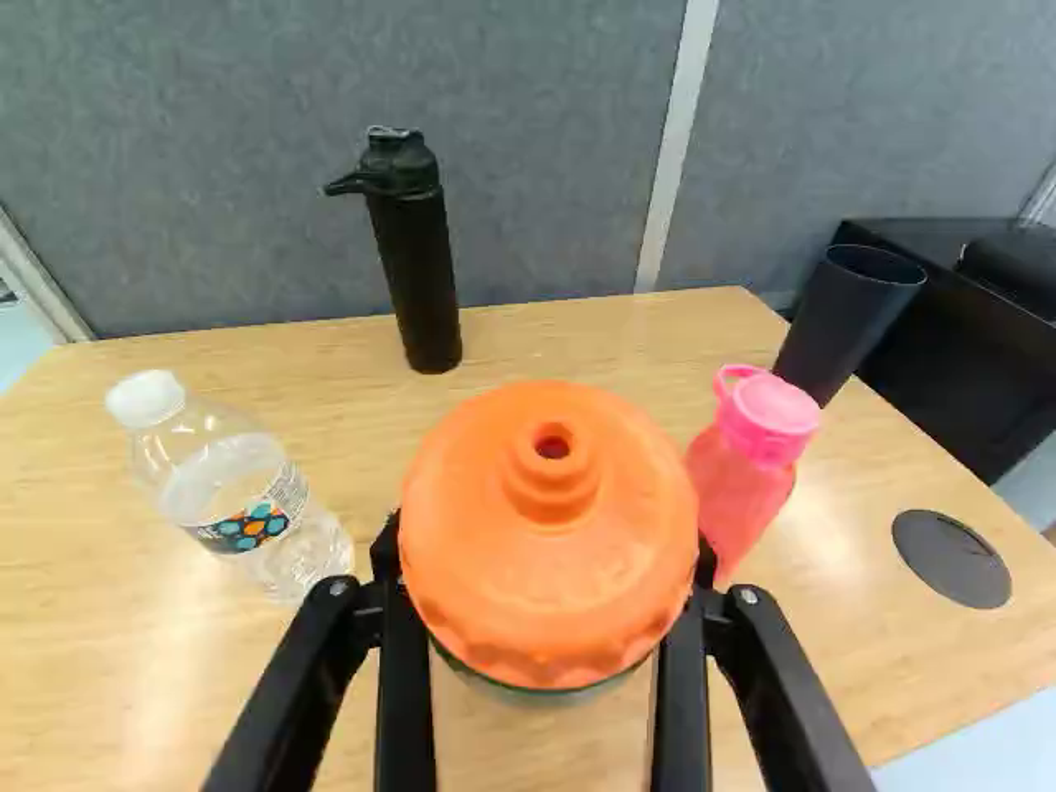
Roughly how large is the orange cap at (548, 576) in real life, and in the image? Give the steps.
Real size: about 6.6 cm
Edges: (548, 381), (548, 688)
Size in pixels = 688 - 381 = 307 px
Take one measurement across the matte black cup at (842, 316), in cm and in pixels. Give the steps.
Real size: about 8.4 cm
Edges: (804, 290), (877, 340)
Size in pixels = sqrt((877 - 804)^2 + (340 - 290)^2) = 88 px
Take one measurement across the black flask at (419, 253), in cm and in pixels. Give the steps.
Real size: about 21.0 cm
Edges: (367, 149), (460, 335)
Size in pixels = sqrt((460 - 367)^2 + (335 - 149)^2) = 208 px
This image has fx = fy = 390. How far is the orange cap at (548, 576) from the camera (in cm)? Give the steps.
Depth = focal length * real size / size in pixels = 390 * 6.6 / 307 = 8.4 cm
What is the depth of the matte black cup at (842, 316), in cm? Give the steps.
Depth = focal length * real size / size in pixels = 390 * 8.4 / 88 = 37.2 cm
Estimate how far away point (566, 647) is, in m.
0.070
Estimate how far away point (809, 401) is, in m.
0.212
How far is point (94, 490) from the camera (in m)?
0.359
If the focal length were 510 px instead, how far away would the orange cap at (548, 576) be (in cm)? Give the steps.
Depth = focal length * real size / size in pixels = 510 * 6.6 / 307 = 11.0 cm
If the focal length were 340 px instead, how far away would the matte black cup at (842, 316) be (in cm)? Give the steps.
Depth = focal length * real size / size in pixels = 340 * 8.4 / 88 = 32.5 cm
